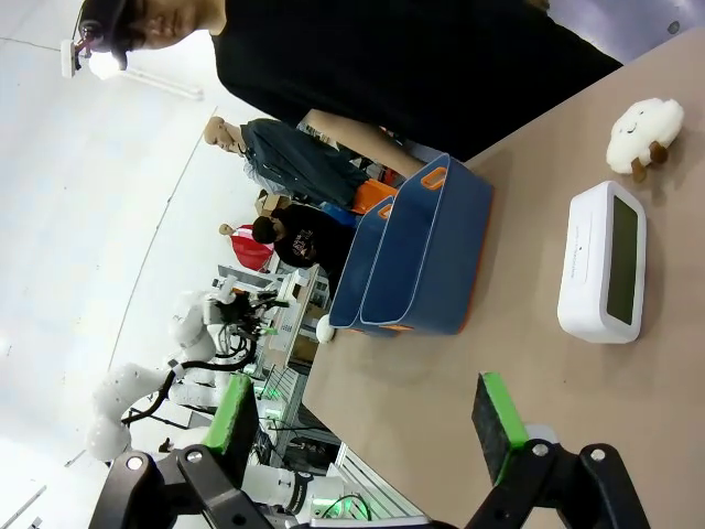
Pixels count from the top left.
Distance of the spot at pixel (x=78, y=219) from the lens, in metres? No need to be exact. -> 3.84
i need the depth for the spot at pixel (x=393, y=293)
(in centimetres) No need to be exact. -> 73
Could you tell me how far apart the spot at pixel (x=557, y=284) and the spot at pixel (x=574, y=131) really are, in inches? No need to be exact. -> 8
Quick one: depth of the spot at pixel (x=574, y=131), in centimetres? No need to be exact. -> 45
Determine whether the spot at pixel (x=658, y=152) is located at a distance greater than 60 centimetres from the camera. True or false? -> false
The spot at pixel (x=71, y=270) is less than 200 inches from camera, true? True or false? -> true
